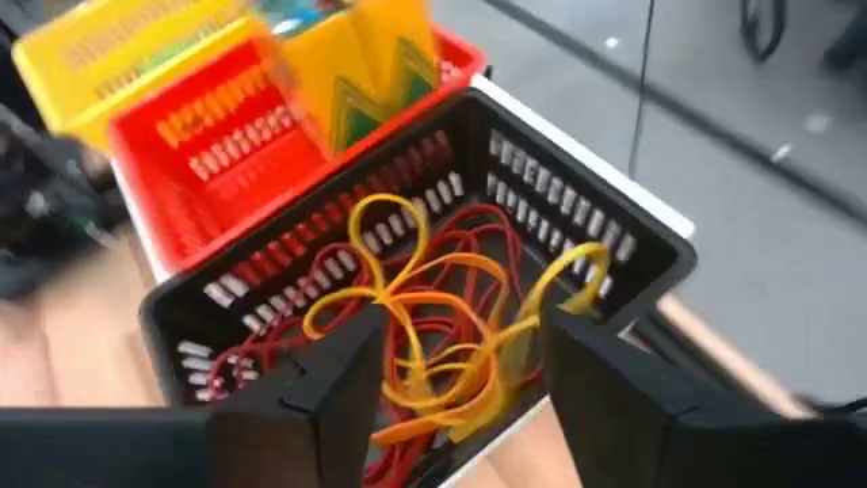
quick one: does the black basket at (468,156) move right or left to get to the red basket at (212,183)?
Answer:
Left.
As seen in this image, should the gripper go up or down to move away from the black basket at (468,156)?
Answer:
Down.
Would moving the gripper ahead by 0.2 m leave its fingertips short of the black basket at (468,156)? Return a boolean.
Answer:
False
